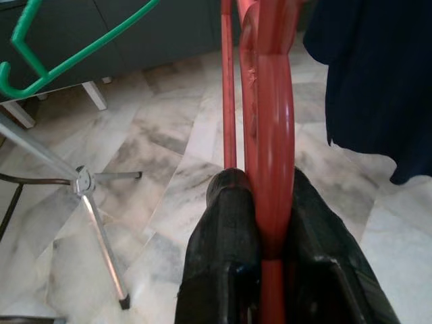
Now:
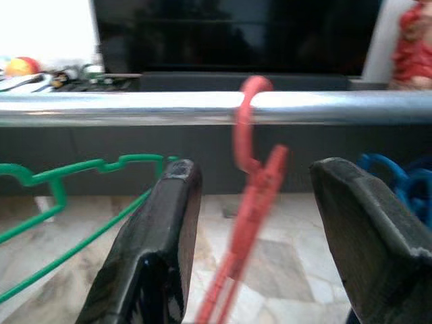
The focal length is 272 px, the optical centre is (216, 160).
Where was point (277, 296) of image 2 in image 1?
[311, 121]
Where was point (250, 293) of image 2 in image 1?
hidden
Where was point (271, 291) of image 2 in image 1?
[305, 119]
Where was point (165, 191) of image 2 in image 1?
on the gripper
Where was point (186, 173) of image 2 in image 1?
on the gripper
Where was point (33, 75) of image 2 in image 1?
out of view
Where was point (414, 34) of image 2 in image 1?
out of view
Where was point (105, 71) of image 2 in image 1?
out of view
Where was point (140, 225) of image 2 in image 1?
on the gripper
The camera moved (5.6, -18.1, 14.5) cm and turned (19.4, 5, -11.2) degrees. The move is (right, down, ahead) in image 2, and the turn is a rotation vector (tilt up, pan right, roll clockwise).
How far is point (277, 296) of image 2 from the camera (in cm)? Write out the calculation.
Same point in image 1: (311, 121)
Lens distortion: small
Without the rotation = (311, 121) rotated by (-19.4, -5, 11.2) degrees = (283, 230)
Parallax in y = 230 − 296 = -66 px
Pixels from centre = 230 − 160 = 70 px
Depth = (focal length × move down − pixels from centre × move ahead) / parallax = (272 × (-18.1) − 70 × 14.5) / (-66) = (-4923.2 − 1015) / (-66) = -5938.2 / (-66) = 90.0 cm
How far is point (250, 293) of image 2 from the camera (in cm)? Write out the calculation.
Same point in image 1: hidden, so can't triangulate
Estimated depth ≈ 90.0 cm
